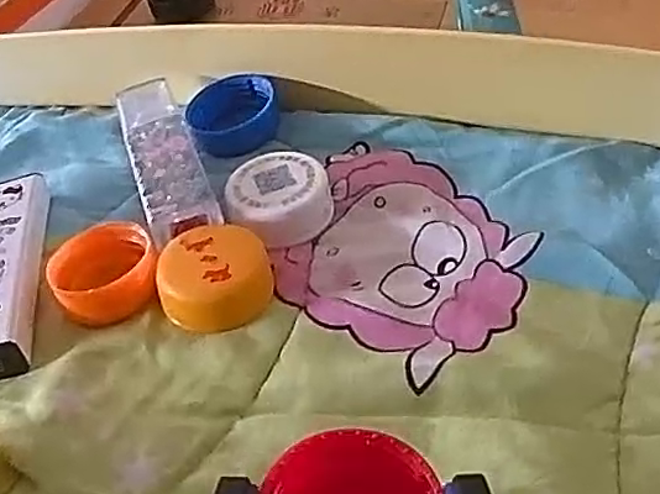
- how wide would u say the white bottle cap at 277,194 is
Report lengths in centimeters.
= 3.0
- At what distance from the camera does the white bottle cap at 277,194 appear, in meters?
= 0.206
